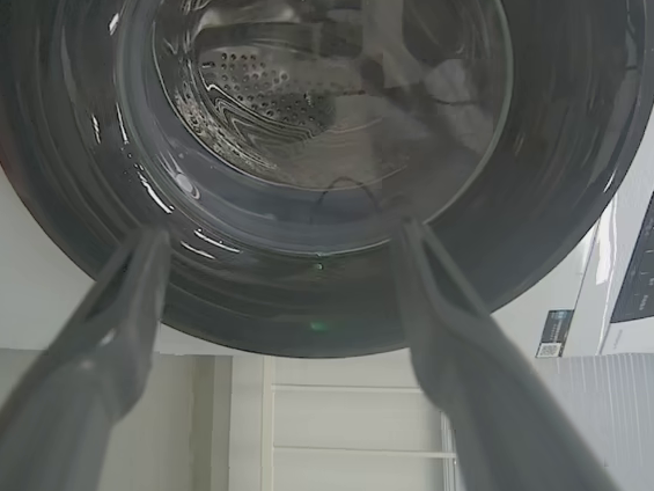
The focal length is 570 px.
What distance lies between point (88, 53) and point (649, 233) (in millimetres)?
513

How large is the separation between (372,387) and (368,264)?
171.7 cm

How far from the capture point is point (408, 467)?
2.132m

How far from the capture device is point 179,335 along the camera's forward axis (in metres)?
0.611

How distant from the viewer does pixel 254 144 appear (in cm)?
52.4

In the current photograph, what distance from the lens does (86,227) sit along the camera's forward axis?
470 mm

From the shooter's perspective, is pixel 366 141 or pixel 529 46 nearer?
pixel 529 46

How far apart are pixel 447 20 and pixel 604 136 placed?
146 mm

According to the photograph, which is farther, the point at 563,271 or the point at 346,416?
the point at 346,416

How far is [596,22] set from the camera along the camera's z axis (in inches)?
15.01

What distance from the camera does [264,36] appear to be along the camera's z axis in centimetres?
46.4

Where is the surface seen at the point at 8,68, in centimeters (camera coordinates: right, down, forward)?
(-23.5, -13.0, 39.9)

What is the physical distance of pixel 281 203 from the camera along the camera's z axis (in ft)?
1.790

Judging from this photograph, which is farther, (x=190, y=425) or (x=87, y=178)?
(x=190, y=425)

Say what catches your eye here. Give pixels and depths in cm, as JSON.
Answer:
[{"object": "door", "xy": [315, 66], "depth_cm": 47.8}]

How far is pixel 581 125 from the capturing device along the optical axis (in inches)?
16.62

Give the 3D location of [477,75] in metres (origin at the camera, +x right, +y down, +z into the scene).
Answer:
(0.119, -0.135, 0.449)

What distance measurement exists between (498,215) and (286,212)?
0.635ft
